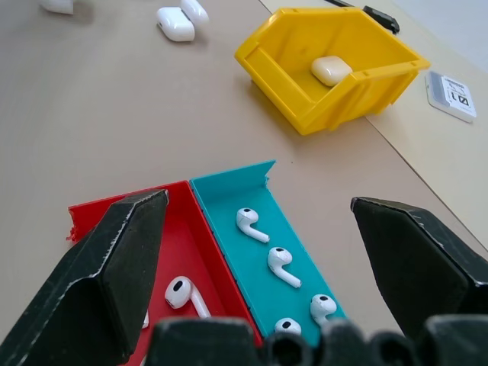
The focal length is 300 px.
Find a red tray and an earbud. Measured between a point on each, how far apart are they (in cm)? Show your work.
Red tray: at (191, 253), depth ~ 19.6 cm
Earbud: at (248, 216), depth ~ 21.4 cm
Difference across the image ~ 4.4 cm
Depth difference = 21.4 - 19.6 = 1.8 cm
Straight-line distance = sqrt(difference across the image**2 + depth difference**2) = sqrt(4.4**2 + 1.8**2) = 4.8 cm
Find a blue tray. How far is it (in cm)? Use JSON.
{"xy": [224, 192], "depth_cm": 22.6}
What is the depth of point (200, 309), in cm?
17.3
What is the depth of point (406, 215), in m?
0.073
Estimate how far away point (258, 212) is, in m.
0.230
